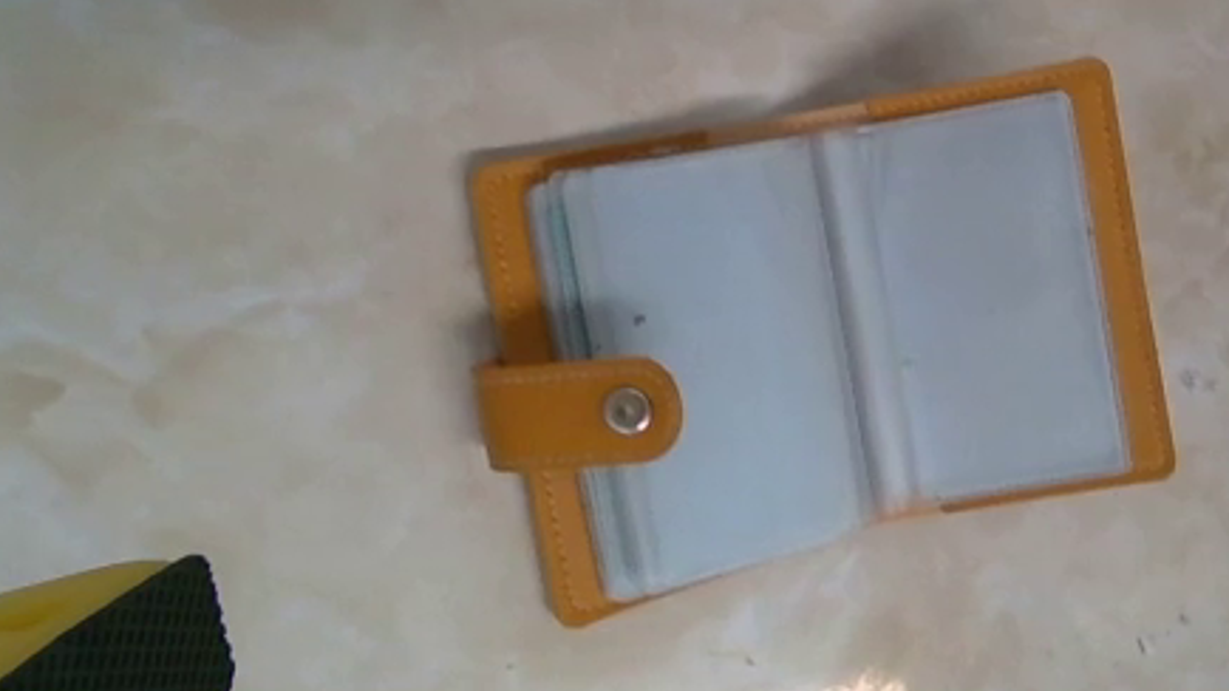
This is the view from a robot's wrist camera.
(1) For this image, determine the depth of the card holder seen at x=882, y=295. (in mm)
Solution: 274 mm
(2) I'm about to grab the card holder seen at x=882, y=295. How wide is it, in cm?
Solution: 9.9 cm
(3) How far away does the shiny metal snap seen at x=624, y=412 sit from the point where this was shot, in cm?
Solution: 22.5 cm
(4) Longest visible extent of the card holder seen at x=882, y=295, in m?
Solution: 0.157 m
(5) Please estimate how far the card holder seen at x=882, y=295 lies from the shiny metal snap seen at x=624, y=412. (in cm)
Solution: 7.8 cm
